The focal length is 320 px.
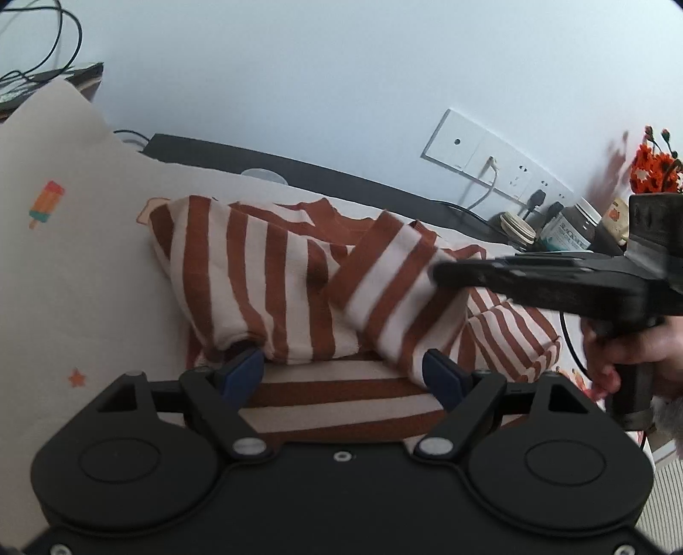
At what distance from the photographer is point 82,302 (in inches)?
6.23

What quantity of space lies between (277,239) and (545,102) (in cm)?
53.9

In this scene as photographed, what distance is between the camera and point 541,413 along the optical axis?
0.212 ft

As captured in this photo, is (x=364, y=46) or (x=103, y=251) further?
(x=364, y=46)

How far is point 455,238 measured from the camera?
1.467 ft

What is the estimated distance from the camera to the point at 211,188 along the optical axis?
0.30 meters

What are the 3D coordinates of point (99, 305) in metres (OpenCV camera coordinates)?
(-0.159, 0.018, 0.164)

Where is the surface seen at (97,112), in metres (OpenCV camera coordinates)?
(-0.251, -0.169, 0.220)

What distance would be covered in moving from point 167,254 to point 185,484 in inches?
7.51

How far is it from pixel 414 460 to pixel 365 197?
39.9 cm

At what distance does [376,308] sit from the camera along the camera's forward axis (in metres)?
0.22

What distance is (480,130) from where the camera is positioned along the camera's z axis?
1.488 feet

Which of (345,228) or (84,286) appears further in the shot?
(345,228)

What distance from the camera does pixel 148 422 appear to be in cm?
6.0

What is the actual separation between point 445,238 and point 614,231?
0.48 meters

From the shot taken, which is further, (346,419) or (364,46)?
(364,46)

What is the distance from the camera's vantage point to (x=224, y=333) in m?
0.15
